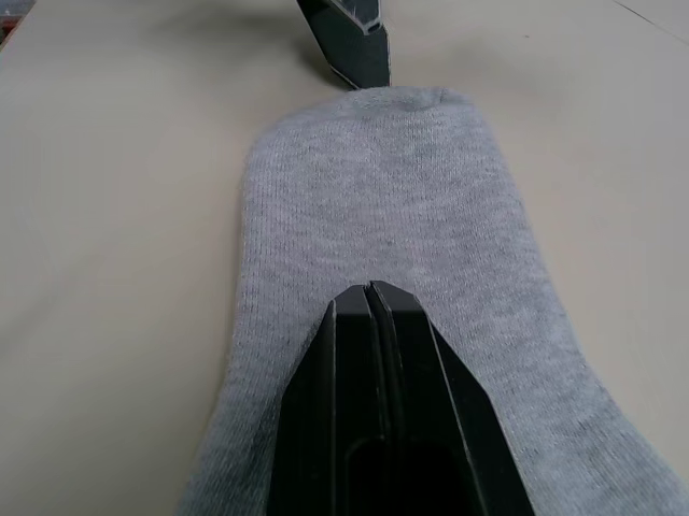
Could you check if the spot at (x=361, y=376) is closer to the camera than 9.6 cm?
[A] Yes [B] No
A
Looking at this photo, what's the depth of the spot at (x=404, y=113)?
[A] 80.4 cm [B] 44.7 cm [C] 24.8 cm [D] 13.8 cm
D
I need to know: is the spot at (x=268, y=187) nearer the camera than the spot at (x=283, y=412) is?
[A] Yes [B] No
B
